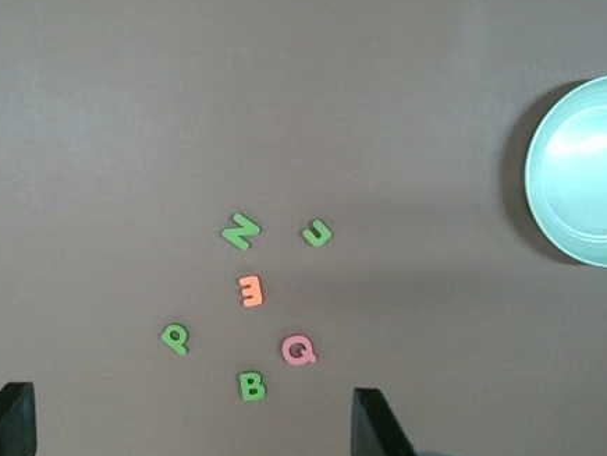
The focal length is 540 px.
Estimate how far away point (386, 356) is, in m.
0.59
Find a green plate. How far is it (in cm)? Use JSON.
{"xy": [596, 172], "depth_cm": 56.8}
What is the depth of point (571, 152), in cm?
56.6
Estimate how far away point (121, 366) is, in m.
0.59
